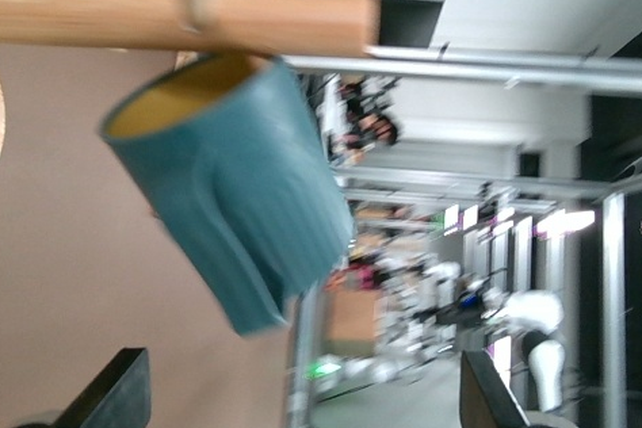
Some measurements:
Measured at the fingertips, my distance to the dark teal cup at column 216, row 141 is 7.5 cm.
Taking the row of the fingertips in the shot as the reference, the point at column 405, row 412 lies below it.
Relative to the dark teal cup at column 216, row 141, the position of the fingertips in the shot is lower.
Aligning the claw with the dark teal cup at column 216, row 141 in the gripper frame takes 3.0 cm left and 6.8 cm up.
